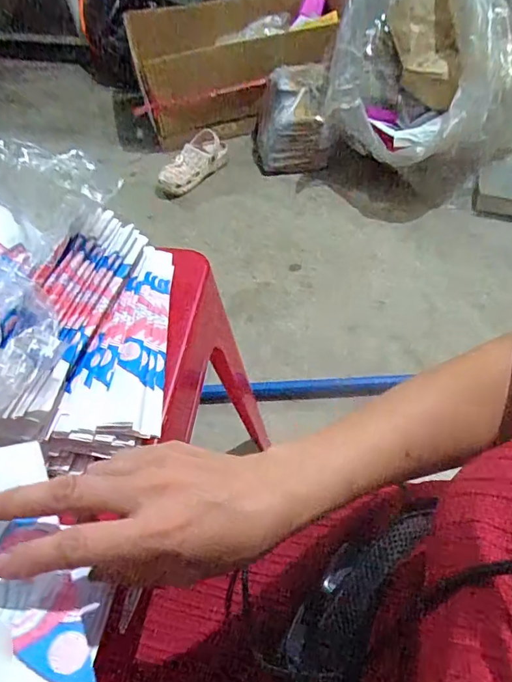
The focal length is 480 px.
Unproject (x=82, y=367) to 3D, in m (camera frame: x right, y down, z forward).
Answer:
(-0.135, 0.021, 0.373)

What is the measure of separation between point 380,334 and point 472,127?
547 millimetres

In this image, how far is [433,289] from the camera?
3.758 ft

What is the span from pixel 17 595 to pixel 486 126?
1348 millimetres

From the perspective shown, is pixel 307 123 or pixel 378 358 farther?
pixel 307 123

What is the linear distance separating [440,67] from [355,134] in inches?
9.44

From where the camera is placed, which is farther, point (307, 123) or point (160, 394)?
point (307, 123)

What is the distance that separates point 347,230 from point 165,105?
680mm

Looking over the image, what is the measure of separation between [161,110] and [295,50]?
42.4 centimetres

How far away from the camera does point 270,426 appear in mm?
936

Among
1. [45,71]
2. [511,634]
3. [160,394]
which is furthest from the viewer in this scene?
[45,71]

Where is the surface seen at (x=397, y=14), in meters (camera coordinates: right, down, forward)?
(0.348, -0.800, 1.260)

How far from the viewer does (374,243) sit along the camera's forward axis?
1.257 m

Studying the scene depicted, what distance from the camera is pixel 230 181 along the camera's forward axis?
1507 millimetres

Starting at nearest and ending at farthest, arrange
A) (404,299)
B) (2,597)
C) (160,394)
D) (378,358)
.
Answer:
(2,597) → (160,394) → (378,358) → (404,299)

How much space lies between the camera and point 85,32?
1.987 metres

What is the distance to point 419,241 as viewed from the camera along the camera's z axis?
1.244 meters

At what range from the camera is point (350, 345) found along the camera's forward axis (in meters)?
1.051

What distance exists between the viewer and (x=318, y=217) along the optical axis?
1379mm

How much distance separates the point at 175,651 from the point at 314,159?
50.88 inches

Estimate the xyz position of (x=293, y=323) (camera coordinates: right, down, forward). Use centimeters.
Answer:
(8.7, -3.7, 111.8)

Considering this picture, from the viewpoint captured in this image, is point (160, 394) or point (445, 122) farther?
point (445, 122)

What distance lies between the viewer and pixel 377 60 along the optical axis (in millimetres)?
1239
